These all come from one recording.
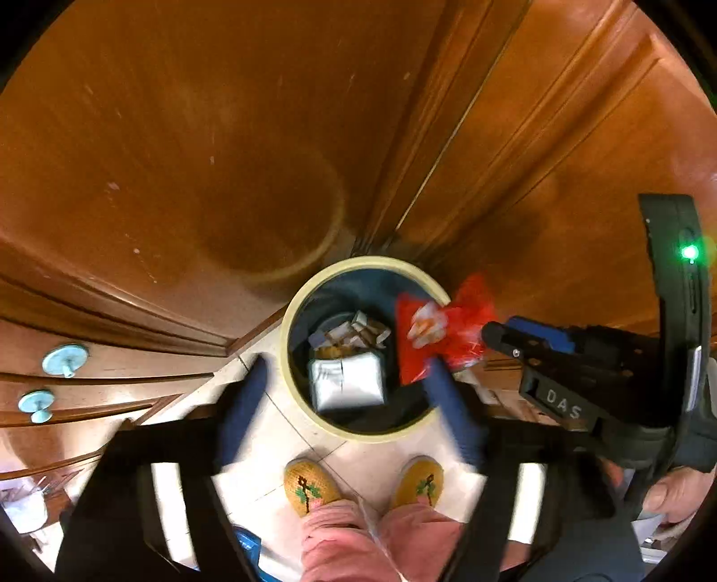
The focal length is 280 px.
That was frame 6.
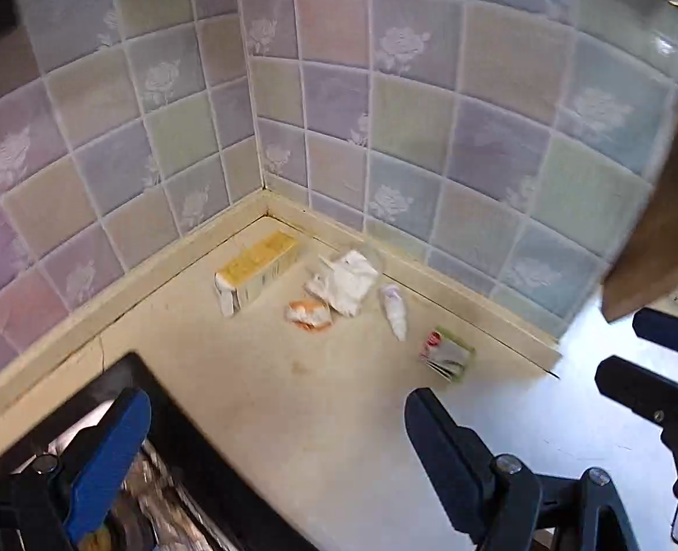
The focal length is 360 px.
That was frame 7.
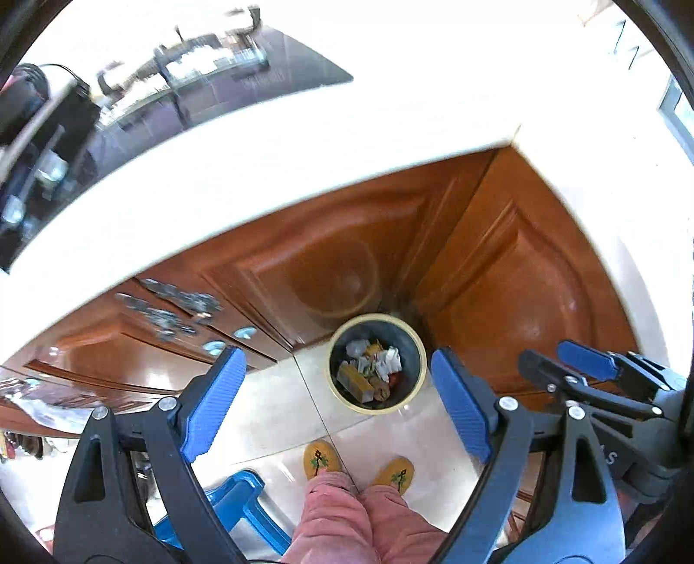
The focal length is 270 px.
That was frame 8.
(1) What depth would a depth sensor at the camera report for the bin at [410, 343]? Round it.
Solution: 28 inches
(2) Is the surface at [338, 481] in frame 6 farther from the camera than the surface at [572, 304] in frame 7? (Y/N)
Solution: Y
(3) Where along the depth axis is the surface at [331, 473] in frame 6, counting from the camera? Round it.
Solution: 18 inches
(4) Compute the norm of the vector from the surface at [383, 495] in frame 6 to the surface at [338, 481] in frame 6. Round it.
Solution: 4 inches
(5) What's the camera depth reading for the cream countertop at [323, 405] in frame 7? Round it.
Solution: 17 inches
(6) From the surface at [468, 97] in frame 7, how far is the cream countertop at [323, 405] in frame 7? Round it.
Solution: 16 inches
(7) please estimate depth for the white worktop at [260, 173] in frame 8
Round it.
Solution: 7 inches
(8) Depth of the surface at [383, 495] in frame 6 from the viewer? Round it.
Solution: 18 inches
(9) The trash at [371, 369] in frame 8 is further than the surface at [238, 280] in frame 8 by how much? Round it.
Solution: 20 inches
